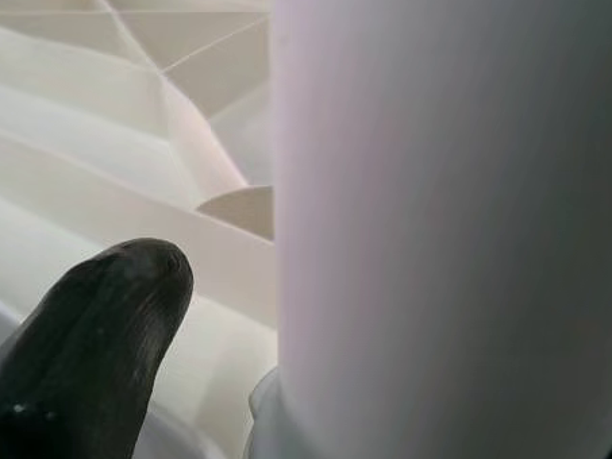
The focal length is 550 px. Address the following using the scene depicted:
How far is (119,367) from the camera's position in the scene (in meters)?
0.068

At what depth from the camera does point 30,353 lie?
0.061 m

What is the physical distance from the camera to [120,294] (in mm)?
73

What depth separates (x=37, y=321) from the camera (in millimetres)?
66

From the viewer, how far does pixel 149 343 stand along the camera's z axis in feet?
0.245

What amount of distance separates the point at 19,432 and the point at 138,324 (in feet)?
0.064

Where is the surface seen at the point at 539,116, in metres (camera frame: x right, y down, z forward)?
(0.019, -0.009, 0.045)

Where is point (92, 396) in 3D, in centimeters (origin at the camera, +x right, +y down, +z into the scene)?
(-2.4, 1.9, 6.3)

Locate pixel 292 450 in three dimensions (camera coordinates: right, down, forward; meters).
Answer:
(-0.002, 0.029, 0.073)

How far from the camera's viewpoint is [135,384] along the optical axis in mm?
71

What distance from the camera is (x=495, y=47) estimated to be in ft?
0.141

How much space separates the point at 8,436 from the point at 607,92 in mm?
64

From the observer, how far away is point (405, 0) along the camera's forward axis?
0.043m

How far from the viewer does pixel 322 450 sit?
68mm
